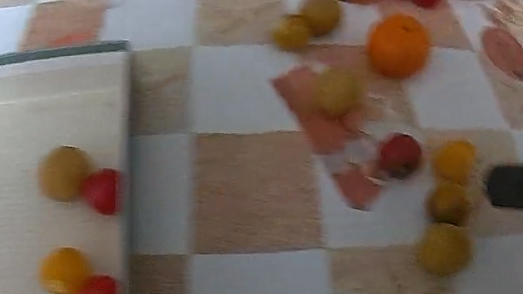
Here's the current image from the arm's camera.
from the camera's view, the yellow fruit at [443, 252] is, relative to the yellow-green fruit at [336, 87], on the right.
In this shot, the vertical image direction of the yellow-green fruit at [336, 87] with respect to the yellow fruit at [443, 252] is up.
